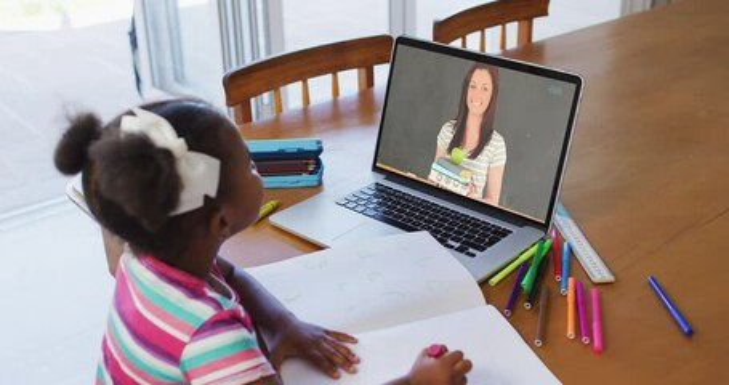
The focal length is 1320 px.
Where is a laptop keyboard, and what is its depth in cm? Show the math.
Pixel: (425, 218)
Edge pixels: (337, 201), (500, 239)
Size in pixels = √((500 - 337)² + (239 - 201)²) = 167 px
Actual size ≈ 24.4 cm
Distance from the camera = focal length · actual size / size in pixels = 1320 · 24.4 / 167 = 192.9 cm
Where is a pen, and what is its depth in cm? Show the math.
Pixel: (582, 313)
Edge pixels: (579, 281), (585, 344)
Size in pixels = √((585 - 579)² + (344 - 281)²) = 63 px
Actual size ≈ 8.1 cm
Distance from the camera = focal length · actual size / size in pixels = 1320 · 8.1 / 63 = 169.7 cm
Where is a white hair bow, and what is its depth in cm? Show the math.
Pixel: (185, 159)
Edge pixels: (135, 108), (210, 196)
Size in pixels = √((210 - 135)² + (196 - 108)²) = 116 px
Actual size ≈ 12.5 cm
Distance from the camera = focal length · actual size / size in pixels = 1320 · 12.5 / 116 = 142.2 cm
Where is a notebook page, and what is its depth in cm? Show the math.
Pixel: (372, 283)
Edge pixels: (252, 275), (475, 281)
Size in pixels = √((475 - 252)² + (281 - 275)²) = 223 px
Actual size ≈ 29.7 cm
Distance from the camera = focal length · actual size / size in pixels = 1320 · 29.7 / 223 = 175.8 cm
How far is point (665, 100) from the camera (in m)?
2.378
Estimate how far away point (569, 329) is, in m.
1.675
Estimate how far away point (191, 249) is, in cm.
149.8
